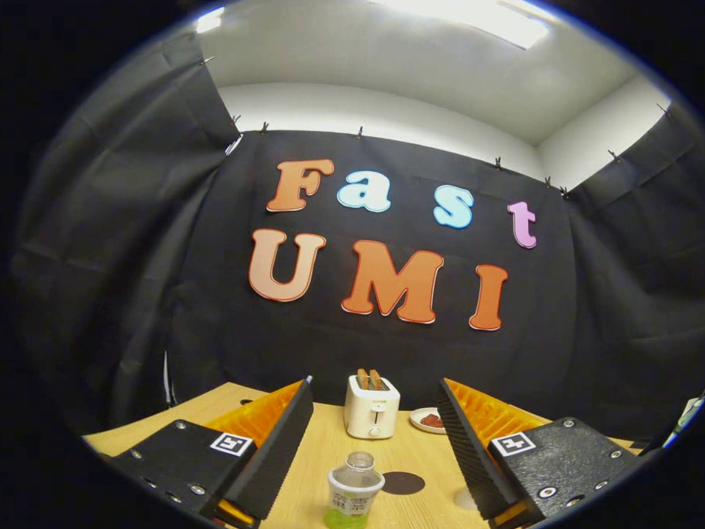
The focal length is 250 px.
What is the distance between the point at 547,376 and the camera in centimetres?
75.4

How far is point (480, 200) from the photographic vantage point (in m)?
1.016

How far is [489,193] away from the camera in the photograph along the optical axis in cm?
103.4

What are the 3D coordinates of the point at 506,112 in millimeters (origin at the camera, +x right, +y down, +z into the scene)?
(1386, -1718, 1627)

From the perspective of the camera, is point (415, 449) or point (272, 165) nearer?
point (415, 449)

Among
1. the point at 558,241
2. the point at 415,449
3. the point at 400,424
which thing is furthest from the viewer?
the point at 558,241

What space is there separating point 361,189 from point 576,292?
1191 millimetres

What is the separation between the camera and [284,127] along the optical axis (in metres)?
1.499

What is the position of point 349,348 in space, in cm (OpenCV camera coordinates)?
(-1.4, 32.6, 81.5)

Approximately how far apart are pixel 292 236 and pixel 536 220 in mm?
1151

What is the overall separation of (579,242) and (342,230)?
1.217 meters

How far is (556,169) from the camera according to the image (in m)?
1.586

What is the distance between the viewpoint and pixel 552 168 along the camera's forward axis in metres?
1.637

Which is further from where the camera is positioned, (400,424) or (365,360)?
(365,360)

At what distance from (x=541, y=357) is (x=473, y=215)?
78.2 cm

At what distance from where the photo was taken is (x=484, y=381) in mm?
766

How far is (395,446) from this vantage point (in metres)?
0.446

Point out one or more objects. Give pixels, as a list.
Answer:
- bottle (352, 492)
